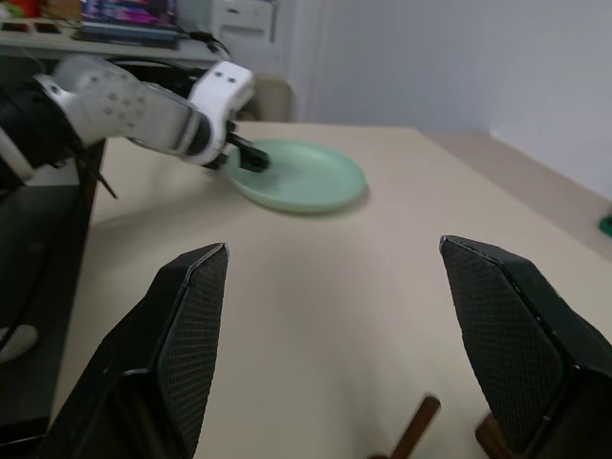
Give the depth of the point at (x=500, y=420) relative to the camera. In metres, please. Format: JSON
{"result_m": 0.073}
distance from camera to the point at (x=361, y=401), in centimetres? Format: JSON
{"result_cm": 26.3}
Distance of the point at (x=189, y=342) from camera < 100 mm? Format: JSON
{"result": true}
